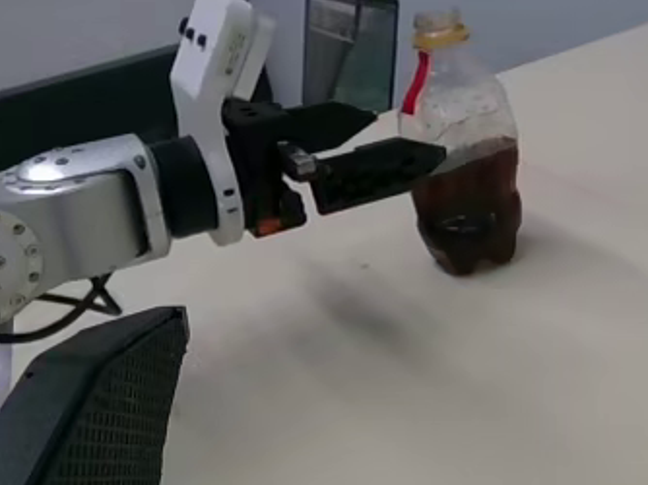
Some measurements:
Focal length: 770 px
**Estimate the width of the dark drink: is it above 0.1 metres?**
no

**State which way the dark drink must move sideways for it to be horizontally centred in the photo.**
left

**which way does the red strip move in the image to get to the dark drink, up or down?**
down

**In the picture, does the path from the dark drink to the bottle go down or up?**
up

